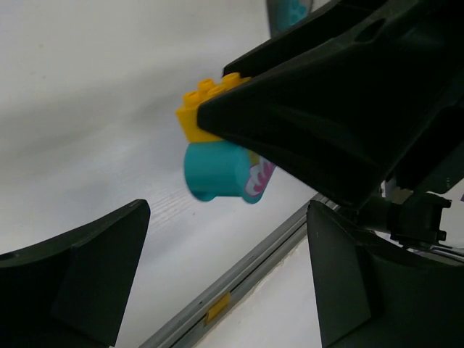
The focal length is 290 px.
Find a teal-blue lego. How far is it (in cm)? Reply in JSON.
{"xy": [216, 166], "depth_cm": 13.3}
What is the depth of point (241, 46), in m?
0.313
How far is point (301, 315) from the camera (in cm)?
43.3
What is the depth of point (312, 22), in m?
0.122
